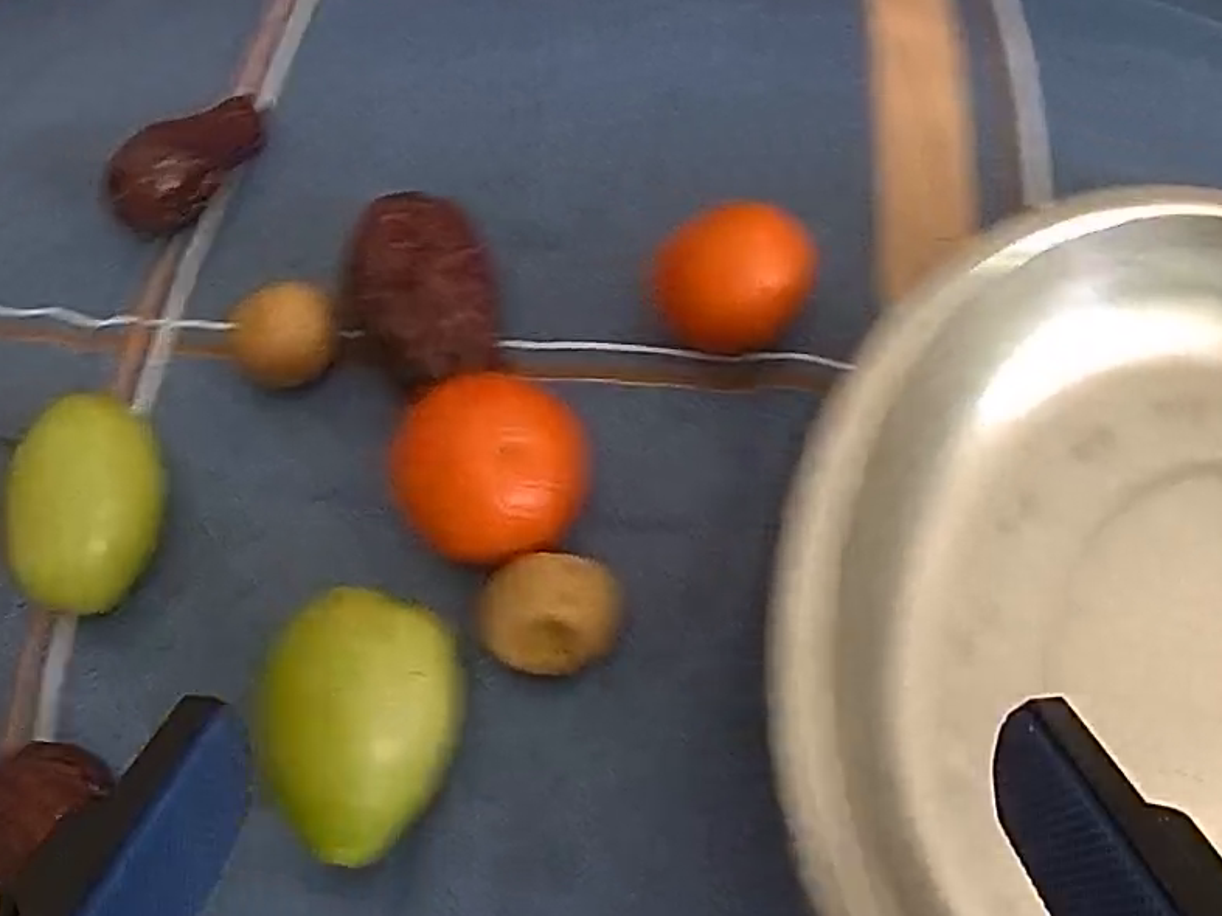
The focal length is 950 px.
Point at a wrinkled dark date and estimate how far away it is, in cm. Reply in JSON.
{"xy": [418, 269], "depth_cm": 20.9}
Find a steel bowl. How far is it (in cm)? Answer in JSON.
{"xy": [1177, 464], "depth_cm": 20.1}
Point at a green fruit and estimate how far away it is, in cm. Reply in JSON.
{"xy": [357, 690], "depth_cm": 16.1}
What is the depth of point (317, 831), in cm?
15.7
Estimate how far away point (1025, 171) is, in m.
0.238
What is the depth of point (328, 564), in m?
0.205
